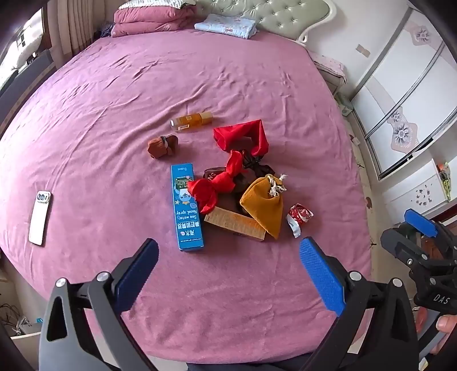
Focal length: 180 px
A hand sweeping in sideways from the right side of the frame would come level with which one first, the mustard drawstring pouch at (x=264, y=204) or the amber bottle at (x=192, y=121)?
the mustard drawstring pouch
Once the picture is rotated 180 degrees, which would have the larger top-origin y pixel value, the mustard drawstring pouch at (x=264, y=204) or the small brown pouch at (x=162, y=146)?
the small brown pouch
If this picture were rotated 180 degrees, would the amber bottle at (x=192, y=121) end up to the left or right of the mustard drawstring pouch at (x=264, y=204)?
right
